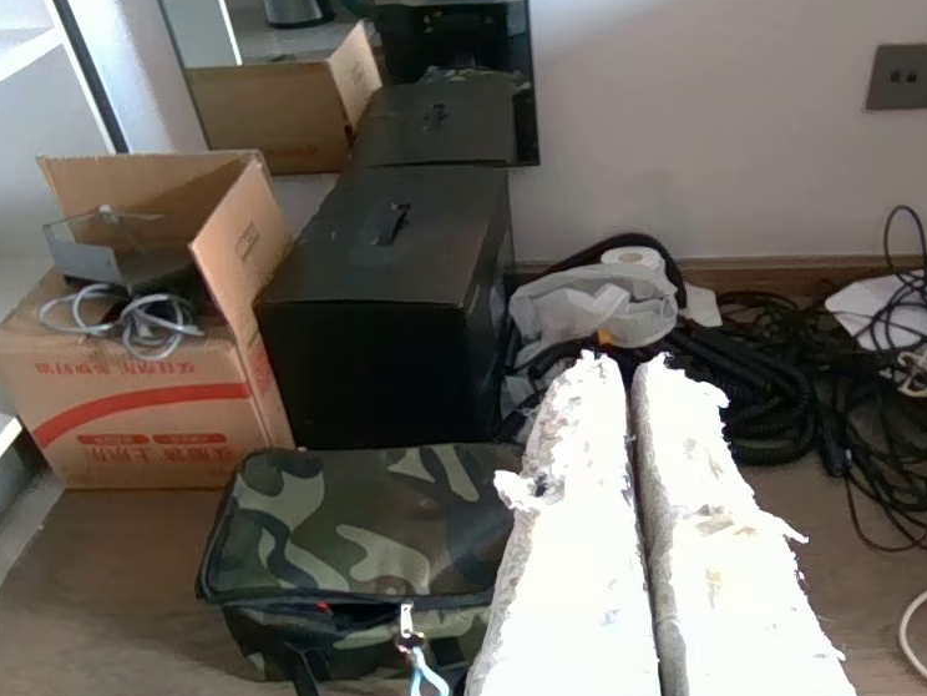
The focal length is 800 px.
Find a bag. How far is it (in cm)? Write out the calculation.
Pixel: (361, 531)
Opposite edges: (356, 450), (363, 677)
Span in the image = √((363 - 356)² + (677 - 450)²) = 227 px
Actual span ≈ 23.0 cm
Depth = focal length × actual span / span in the image = 800 × 23.0 / 227 = 81.1 cm
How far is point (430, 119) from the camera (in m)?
1.195
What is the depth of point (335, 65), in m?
1.141
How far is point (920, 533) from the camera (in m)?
0.971
